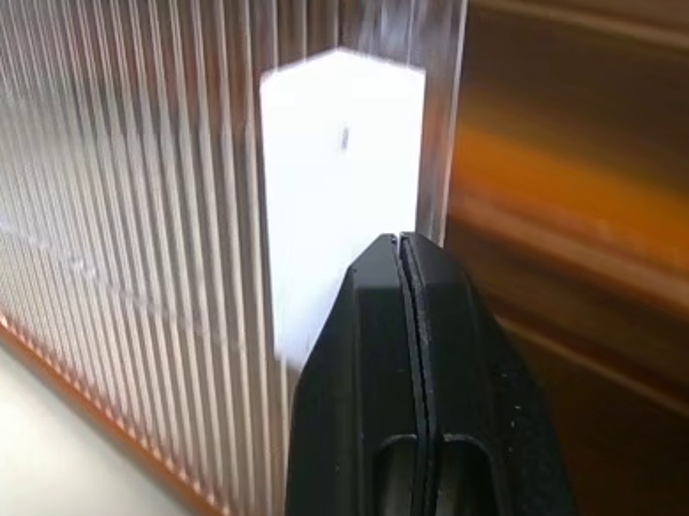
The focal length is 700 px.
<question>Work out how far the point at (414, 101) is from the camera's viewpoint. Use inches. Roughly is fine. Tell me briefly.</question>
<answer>The point at (414, 101) sits 4 inches from the camera.</answer>
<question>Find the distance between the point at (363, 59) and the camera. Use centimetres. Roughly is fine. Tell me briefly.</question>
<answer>The distance from the camera to the point at (363, 59) is 11 centimetres.</answer>
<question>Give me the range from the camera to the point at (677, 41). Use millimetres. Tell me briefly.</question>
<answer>From the lens, the point at (677, 41) is about 109 millimetres away.</answer>
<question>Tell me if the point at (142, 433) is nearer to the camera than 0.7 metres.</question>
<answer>yes</answer>
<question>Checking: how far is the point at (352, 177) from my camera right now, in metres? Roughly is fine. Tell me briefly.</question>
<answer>The point at (352, 177) lies at roughly 0.12 metres from the camera.</answer>
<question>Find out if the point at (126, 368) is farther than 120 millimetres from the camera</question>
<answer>yes</answer>
